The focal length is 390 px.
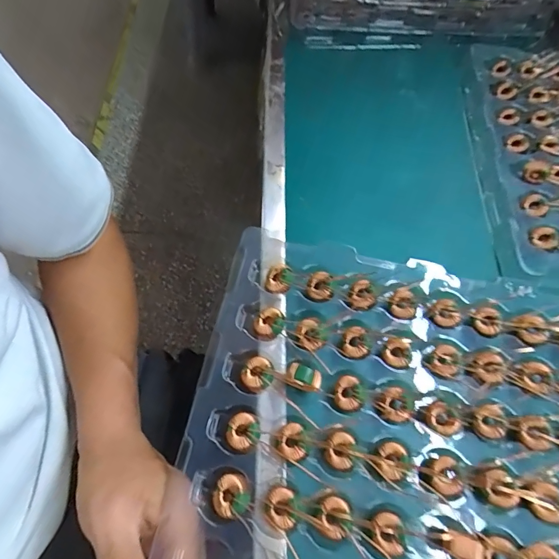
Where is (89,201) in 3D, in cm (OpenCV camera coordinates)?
(-15.4, -6.3, 32.0)

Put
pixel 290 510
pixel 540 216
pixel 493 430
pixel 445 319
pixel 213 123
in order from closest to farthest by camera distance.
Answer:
pixel 290 510 < pixel 493 430 < pixel 445 319 < pixel 540 216 < pixel 213 123

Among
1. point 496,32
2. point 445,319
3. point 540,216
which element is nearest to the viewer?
point 445,319

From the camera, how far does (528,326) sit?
29.0 centimetres

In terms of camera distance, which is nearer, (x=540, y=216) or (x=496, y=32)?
(x=540, y=216)

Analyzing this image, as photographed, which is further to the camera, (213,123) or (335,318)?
(213,123)

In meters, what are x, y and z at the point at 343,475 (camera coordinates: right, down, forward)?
(0.039, 0.119, 0.241)

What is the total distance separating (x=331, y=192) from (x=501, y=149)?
405 millimetres

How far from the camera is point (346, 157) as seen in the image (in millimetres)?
675

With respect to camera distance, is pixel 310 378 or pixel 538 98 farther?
pixel 538 98

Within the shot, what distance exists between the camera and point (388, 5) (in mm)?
438

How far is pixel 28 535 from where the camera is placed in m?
0.293

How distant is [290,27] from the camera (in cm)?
46.1

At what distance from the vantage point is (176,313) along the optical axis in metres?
1.066

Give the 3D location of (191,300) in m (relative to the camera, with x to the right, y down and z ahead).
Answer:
(-0.244, 0.057, 1.091)

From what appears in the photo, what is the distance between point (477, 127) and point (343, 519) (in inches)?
14.85

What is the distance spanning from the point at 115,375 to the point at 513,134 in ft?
1.393

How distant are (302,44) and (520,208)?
0.320 meters

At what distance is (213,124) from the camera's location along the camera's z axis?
1.658 m

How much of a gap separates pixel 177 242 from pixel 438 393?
0.992m

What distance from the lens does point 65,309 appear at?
0.348m

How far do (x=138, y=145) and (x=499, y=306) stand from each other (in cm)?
135.8

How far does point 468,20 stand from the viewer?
462 mm
